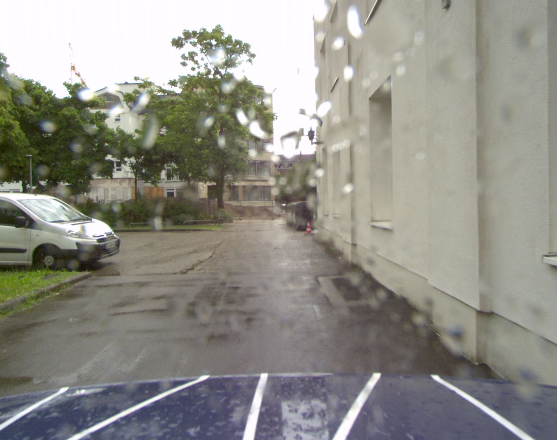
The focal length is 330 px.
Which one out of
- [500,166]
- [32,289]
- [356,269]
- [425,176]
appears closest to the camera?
[500,166]

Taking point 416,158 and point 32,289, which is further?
point 32,289

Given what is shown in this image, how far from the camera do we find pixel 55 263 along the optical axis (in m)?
7.15

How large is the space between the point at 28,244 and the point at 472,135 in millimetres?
8378

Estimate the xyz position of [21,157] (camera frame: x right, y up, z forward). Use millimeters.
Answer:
(-15967, 3879, 19835)

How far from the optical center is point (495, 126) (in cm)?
267

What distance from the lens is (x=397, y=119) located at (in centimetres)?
464

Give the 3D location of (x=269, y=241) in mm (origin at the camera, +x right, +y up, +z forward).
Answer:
(-356, -839, 13166)

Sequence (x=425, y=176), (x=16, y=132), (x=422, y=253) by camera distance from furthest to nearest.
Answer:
(x=16, y=132)
(x=422, y=253)
(x=425, y=176)

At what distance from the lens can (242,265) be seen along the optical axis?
28.1 feet

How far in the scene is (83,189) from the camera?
2122 centimetres

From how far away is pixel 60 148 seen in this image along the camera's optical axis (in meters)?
22.2

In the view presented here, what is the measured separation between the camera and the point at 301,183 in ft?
218

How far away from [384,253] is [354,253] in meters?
1.95

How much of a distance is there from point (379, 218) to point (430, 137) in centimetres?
277

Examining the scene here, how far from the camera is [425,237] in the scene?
3981 millimetres

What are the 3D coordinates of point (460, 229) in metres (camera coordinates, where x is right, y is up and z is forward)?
(1.60, -0.08, 3.02)

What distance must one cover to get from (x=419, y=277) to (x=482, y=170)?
6.08 ft

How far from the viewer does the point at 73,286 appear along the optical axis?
631cm

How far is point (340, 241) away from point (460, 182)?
5983 millimetres

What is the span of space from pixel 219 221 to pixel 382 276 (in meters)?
20.2

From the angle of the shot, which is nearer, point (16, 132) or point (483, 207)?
point (483, 207)

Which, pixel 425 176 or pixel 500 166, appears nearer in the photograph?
pixel 500 166
